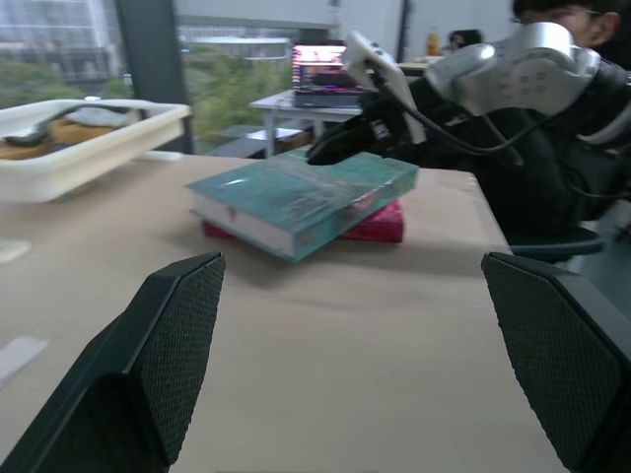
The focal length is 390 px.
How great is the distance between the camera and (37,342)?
11.42 inches

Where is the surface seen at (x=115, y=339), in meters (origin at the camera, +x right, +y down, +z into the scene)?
(-0.032, 0.016, 0.062)

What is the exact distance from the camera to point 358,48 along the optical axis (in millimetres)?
332

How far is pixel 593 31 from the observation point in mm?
822

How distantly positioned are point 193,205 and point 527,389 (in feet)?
1.26

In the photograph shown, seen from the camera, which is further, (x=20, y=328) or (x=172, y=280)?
(x=20, y=328)

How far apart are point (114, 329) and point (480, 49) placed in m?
0.39

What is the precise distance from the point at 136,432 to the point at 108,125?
0.57 m

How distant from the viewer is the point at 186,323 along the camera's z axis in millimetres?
76

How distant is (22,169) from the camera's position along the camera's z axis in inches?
14.66

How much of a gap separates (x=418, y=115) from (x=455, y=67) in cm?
5.8

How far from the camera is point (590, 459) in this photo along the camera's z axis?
0.207ft

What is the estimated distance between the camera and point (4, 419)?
23.3 cm

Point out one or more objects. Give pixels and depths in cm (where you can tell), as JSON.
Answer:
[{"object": "person", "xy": [551, 149]}, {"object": "book", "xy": [296, 193], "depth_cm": 41.3}]

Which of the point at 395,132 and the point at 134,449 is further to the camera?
the point at 395,132

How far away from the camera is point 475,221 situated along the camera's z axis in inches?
19.17

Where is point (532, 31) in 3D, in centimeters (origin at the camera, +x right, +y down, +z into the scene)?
(18.2, -17.6, 32.0)

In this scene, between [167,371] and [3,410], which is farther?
[3,410]
